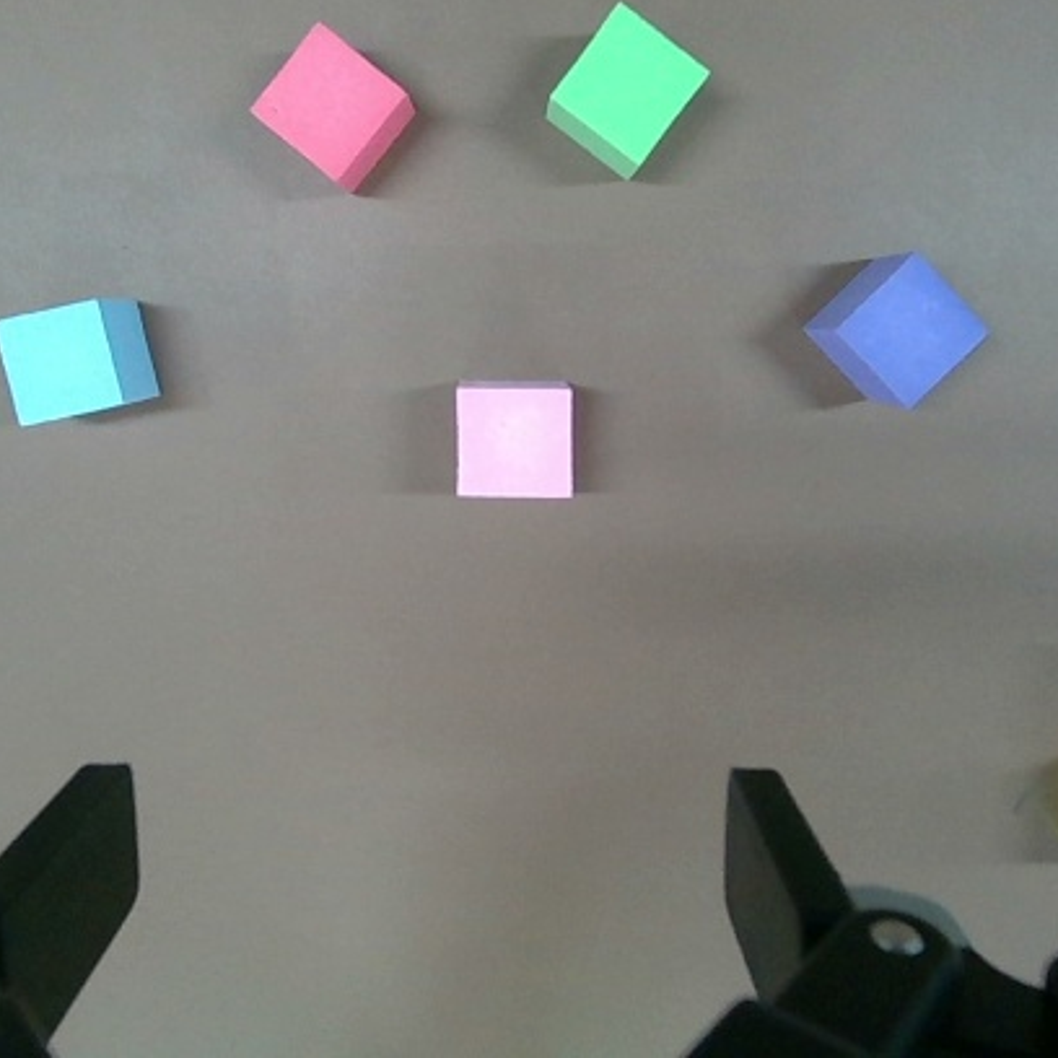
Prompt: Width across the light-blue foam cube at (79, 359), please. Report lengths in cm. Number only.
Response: 7.8

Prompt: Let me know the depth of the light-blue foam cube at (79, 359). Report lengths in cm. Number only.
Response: 54.4

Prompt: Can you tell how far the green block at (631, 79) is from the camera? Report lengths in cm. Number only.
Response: 51.9

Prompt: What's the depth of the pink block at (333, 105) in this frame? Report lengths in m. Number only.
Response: 0.526

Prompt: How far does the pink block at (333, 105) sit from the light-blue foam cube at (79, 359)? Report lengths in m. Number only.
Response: 0.194

